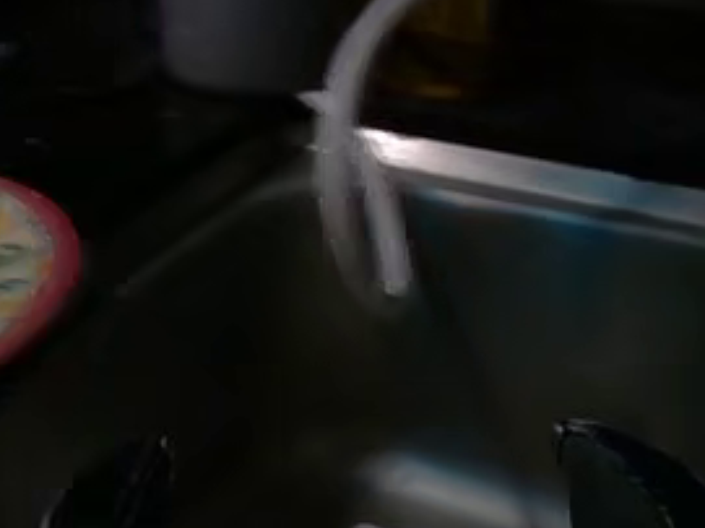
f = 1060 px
Need the farther of pixel [172, 149] and pixel [133, 466] from the camera.
Answer:
pixel [172, 149]
Of pixel [196, 11] and pixel [157, 357], which sits deeper in the scene?
Answer:
pixel [196, 11]
From pixel [196, 11], how far is pixel [157, 357] in inches? Digits only.
Answer:
7.6
